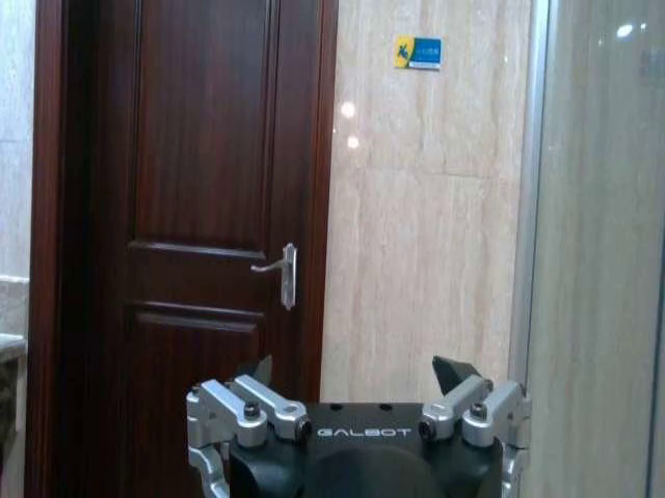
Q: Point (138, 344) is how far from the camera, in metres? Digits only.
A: 1.05
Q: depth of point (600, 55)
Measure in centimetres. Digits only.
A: 80
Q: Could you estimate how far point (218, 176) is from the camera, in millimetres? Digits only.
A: 1043
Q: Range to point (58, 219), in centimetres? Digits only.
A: 94
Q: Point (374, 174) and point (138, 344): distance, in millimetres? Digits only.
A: 833
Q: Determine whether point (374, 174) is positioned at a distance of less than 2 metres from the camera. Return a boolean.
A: true
